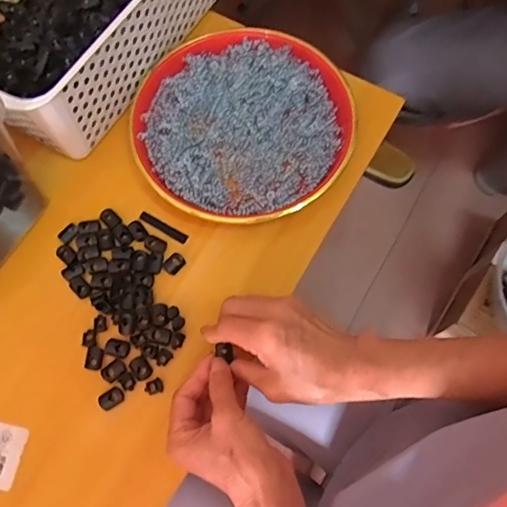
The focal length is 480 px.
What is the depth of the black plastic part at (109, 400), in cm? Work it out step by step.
Edge pixels: (99, 406), (123, 391)
Real span ≈ 2.4 cm
Span in pixels = √((123 − 99)² + (406 − 391)²) = 28 px
Depth = focal length × real span / span in pixels = 480 × 2.4 / 28 = 41.1 cm
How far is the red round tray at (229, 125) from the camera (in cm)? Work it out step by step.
Edge pixels: (129, 125), (354, 125)
Real span ≈ 22.8 cm
Span in pixels = 354 − 129 = 225 px
Depth = focal length × real span / span in pixels = 480 × 22.8 / 225 = 48.6 cm
